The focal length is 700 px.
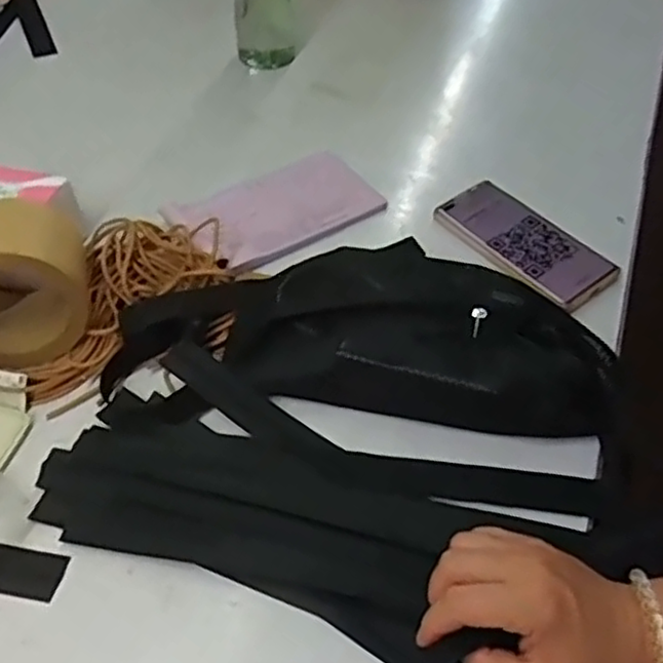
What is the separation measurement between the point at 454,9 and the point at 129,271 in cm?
68.8

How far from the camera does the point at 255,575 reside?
0.45 m

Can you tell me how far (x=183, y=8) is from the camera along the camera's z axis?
927 millimetres

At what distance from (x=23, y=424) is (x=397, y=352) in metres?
0.28

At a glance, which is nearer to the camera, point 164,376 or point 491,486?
point 491,486

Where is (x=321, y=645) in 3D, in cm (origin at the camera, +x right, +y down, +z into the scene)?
(-0.6, 18.8, 42.3)

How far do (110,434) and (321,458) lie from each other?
155 mm

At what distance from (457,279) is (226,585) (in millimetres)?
291

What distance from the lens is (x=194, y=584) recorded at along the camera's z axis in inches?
17.36

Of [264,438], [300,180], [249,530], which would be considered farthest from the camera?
[300,180]

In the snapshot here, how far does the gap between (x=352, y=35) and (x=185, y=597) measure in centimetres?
73.8

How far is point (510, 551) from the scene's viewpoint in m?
0.40

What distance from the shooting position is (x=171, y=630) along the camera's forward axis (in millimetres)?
424

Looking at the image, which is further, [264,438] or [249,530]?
[264,438]

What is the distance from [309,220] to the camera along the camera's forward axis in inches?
26.14

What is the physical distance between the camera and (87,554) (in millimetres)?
455

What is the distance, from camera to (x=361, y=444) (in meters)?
0.51

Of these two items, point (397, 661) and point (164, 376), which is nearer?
point (397, 661)

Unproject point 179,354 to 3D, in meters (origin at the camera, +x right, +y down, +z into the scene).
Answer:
(-0.115, 0.017, 0.529)

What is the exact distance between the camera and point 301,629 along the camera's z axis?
428 mm

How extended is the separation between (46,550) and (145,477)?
0.08 m

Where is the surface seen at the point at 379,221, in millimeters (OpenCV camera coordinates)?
(46, -106, 677)

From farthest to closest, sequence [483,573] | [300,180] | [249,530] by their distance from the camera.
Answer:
1. [300,180]
2. [249,530]
3. [483,573]
